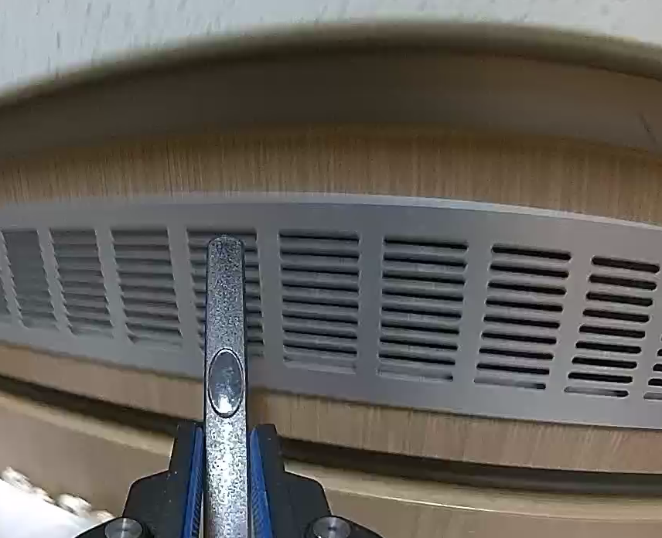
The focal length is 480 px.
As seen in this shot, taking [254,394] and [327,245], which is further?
[254,394]

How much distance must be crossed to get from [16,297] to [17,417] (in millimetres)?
102

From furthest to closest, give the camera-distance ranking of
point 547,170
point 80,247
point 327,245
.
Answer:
1. point 80,247
2. point 327,245
3. point 547,170

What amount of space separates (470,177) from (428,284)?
3.9 centimetres

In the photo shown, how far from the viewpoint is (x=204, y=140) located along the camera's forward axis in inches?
6.43

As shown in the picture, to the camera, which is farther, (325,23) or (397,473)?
(397,473)

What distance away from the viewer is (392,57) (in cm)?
14.1

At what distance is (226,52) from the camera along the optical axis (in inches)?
5.51

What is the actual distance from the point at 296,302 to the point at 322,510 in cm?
9.4

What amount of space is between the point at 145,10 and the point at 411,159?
97mm

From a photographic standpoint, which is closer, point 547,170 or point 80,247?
point 547,170

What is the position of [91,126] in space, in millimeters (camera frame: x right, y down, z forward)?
(-94, -61, 171)

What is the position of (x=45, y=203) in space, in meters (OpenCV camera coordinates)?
(-0.127, -0.033, 0.187)

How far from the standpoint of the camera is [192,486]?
3.54 inches

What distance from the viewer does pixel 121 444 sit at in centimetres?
23.0

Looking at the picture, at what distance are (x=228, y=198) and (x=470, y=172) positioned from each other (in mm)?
85

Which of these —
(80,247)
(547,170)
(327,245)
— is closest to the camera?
(547,170)

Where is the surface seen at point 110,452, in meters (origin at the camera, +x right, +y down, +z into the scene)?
(-0.123, 0.105, 0.235)

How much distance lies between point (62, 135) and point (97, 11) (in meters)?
0.067

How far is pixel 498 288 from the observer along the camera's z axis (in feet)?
0.512

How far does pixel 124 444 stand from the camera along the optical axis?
230 mm

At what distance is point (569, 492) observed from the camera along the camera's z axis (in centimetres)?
18.7

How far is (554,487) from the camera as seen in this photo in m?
0.189
